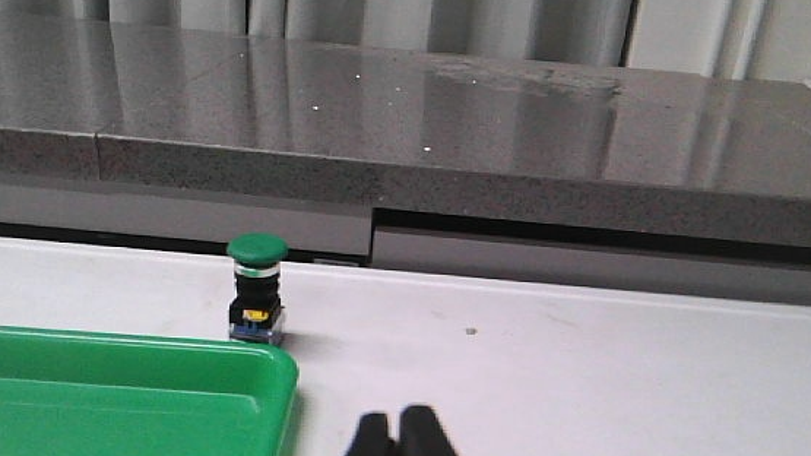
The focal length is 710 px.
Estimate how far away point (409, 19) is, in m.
1.15
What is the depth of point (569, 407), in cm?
46.3
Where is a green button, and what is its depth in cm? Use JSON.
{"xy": [252, 249], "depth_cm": 46.5}
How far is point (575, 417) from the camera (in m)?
0.45
